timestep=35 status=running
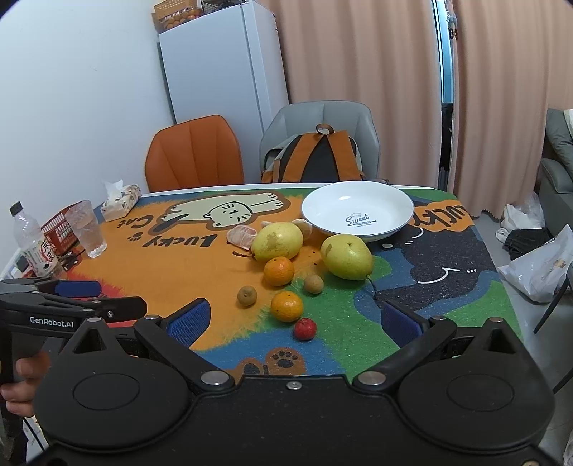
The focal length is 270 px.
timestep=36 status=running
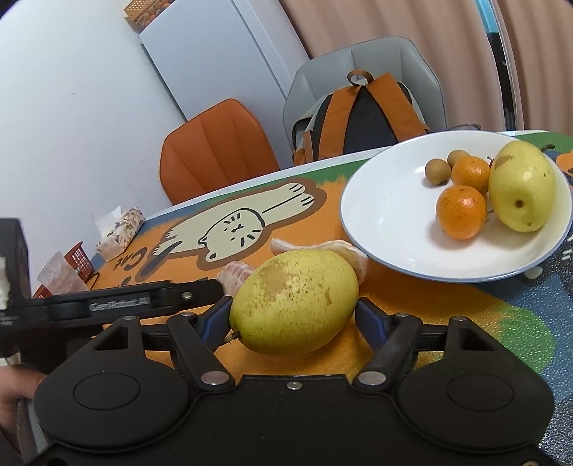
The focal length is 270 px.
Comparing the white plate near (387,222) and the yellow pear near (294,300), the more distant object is the white plate.
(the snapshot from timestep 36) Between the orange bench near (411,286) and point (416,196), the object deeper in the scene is point (416,196).
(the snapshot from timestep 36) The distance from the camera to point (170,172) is 0.985 m.
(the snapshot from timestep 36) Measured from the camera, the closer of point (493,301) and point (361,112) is point (493,301).
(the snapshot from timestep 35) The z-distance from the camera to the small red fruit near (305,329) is 0.295 m.
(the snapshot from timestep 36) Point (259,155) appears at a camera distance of 0.966 m.
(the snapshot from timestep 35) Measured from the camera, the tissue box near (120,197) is 0.682 m away.
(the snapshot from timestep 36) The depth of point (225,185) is 1.070 m.
